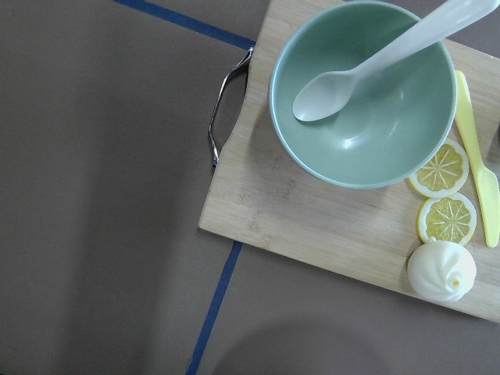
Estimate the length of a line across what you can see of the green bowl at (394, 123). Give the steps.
Physical span ≈ 13.5 cm
Opposite edges: (300, 27), (424, 163)
Span in pixels = sqrt((424 - 300)^2 + (163 - 27)^2) = 184 px
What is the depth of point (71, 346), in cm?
35.6
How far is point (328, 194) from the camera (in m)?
0.34
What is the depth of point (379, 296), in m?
0.36
